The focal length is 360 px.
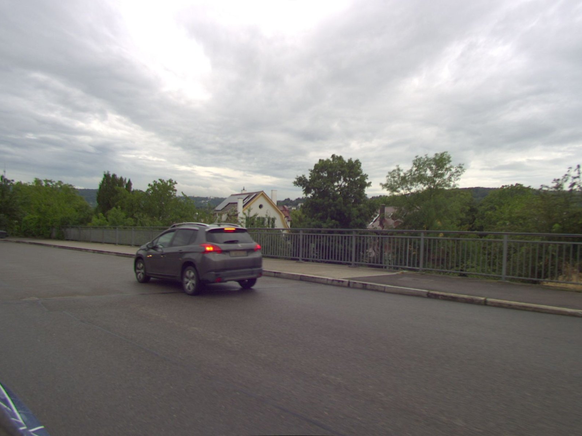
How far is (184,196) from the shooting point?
37.1m

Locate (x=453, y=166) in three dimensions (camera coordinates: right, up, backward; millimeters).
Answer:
(16335, 4977, -36186)

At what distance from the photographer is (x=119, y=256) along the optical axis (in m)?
18.0

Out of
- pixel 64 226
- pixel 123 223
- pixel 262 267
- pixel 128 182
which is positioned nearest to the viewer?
pixel 262 267

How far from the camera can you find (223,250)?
22.8ft

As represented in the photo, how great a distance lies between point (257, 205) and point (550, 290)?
41.3 metres

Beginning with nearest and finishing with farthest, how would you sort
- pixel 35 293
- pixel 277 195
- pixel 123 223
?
pixel 35 293 < pixel 123 223 < pixel 277 195

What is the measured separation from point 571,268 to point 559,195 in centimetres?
204

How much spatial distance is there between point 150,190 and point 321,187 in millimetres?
16674

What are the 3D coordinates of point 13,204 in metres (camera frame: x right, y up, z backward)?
(-29.59, 1.39, -39.10)

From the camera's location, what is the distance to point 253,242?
7187 millimetres

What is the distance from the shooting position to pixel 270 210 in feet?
159

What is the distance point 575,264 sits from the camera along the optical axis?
375 inches

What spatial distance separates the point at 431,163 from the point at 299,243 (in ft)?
83.8

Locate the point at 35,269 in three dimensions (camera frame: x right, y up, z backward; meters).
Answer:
(-8.75, -1.71, -12.55)

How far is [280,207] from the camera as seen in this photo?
56648 millimetres

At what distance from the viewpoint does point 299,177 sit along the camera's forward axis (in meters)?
34.4

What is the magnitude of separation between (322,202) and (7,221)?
3271 cm

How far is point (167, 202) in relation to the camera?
119ft

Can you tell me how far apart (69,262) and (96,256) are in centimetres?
222

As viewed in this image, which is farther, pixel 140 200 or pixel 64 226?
pixel 140 200

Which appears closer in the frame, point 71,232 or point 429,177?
point 71,232

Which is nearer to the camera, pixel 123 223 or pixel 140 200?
pixel 123 223
